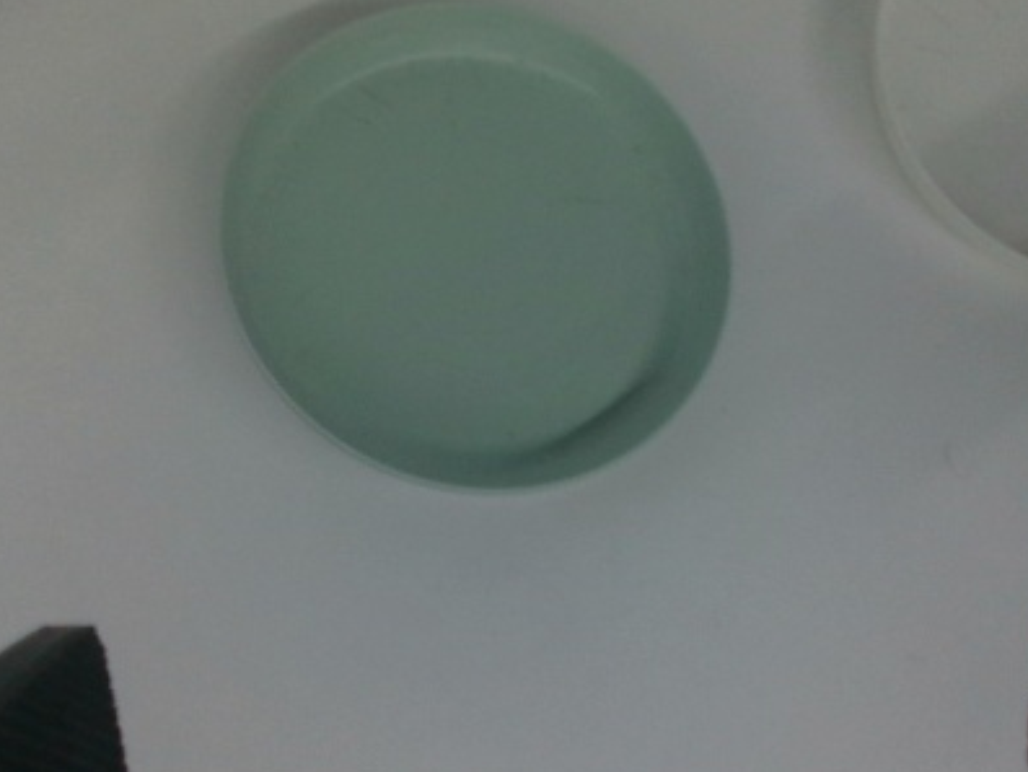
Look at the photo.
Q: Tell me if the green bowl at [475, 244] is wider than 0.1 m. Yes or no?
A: yes
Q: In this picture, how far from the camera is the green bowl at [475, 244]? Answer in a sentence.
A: Relative to the camera, the green bowl at [475, 244] sits at a depth of 17.5 in.
